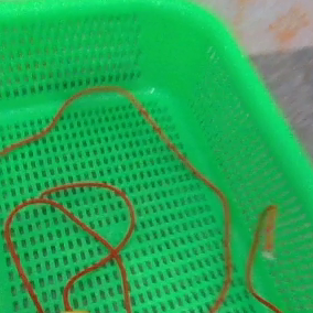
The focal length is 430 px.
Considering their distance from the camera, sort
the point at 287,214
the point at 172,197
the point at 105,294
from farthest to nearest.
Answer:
the point at 172,197
the point at 105,294
the point at 287,214

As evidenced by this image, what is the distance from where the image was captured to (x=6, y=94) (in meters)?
0.414

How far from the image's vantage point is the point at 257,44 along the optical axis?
506mm

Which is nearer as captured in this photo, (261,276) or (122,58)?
(261,276)

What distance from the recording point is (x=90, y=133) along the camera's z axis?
41.8 cm

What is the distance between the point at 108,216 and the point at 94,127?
0.095m

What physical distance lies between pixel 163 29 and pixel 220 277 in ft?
0.745

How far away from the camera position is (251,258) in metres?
0.347

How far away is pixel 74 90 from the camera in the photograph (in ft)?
1.413

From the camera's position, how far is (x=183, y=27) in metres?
0.397

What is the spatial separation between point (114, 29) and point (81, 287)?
0.735 ft

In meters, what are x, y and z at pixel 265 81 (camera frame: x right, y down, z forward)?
(0.125, -0.087, 0.489)

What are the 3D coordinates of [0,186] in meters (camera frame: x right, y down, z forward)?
(-0.127, 0.025, 0.377)

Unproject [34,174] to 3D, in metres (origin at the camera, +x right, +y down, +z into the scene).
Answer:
(-0.102, 0.016, 0.386)

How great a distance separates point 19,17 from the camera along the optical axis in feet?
1.214

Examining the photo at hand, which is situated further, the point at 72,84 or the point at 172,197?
the point at 72,84

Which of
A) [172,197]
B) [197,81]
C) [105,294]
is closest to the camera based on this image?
[105,294]

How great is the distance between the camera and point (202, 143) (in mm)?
409

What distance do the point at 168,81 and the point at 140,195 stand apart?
0.411 ft

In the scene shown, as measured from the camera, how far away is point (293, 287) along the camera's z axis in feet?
1.012

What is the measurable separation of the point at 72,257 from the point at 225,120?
169mm

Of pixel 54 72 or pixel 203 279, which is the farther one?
pixel 54 72

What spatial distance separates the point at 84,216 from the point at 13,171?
7.4 centimetres
